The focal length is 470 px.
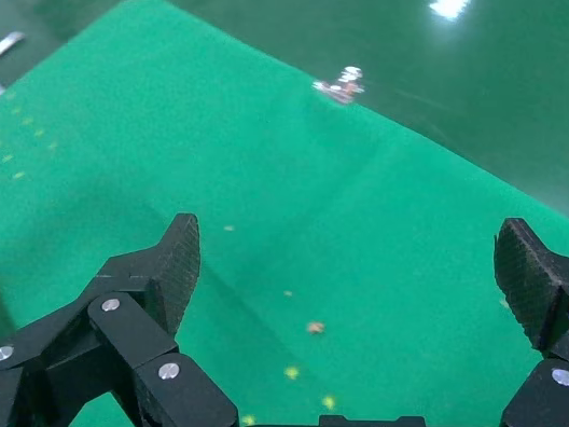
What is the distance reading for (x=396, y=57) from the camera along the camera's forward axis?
67.2cm

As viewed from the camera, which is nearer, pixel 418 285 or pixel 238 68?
pixel 418 285

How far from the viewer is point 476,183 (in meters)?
0.554

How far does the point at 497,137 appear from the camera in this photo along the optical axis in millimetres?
572

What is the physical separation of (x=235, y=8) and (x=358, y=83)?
314mm

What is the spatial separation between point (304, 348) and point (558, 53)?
502 mm

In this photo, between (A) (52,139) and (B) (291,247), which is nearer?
(B) (291,247)

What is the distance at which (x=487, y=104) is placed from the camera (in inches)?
23.42

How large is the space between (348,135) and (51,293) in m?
0.495

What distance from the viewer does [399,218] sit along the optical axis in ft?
1.873

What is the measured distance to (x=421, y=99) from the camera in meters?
0.631

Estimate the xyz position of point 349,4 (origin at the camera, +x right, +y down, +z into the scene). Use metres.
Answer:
(0.107, -0.340, 0.750)

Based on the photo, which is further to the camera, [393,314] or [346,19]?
[346,19]

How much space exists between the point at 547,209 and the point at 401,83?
26.5 centimetres

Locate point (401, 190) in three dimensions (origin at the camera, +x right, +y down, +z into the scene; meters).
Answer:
(0.148, -0.030, 0.584)

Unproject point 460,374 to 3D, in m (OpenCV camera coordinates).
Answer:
(0.183, 0.167, 0.477)

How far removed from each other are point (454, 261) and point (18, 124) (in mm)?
833

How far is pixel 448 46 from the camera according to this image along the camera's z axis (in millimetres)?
650

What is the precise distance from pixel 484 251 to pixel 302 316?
224mm

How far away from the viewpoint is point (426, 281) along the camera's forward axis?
0.528 meters

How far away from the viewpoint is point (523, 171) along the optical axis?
542mm
